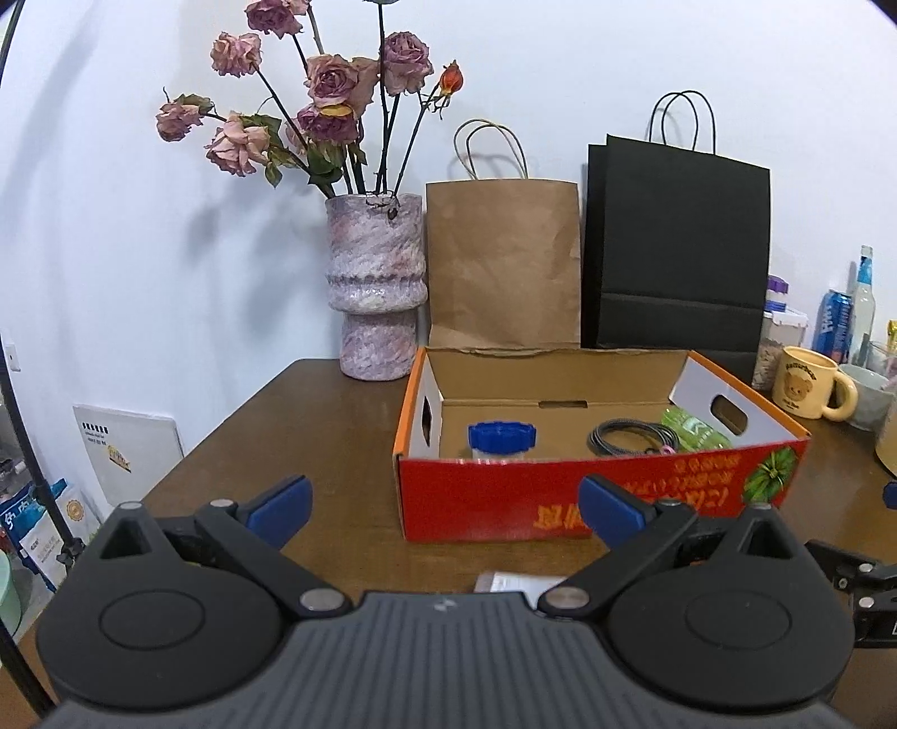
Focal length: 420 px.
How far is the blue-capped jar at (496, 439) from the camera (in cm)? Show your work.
Actual size ≈ 5.4 cm
Edge pixels: (468, 439), (536, 439)
Apparent size = 536 − 468 = 68 px
Depth = focal length × actual size / apparent size = 420 × 5.4 / 68 = 33.4 cm
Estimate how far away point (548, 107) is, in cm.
50.3
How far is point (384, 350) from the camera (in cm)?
54.0
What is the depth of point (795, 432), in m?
0.26
